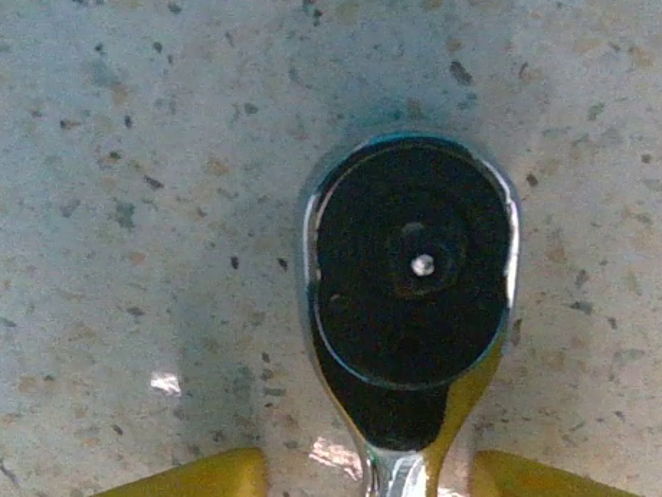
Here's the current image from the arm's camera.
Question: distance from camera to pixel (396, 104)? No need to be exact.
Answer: 7 cm.

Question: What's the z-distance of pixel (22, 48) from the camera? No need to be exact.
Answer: 8 cm.

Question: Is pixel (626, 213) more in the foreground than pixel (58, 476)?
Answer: Yes.

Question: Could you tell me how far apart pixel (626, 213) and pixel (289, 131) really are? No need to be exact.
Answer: 5 cm.

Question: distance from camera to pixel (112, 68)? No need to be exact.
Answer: 8 cm.

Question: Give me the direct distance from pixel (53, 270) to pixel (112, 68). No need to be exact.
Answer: 3 cm.

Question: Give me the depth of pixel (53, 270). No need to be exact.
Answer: 9 cm.

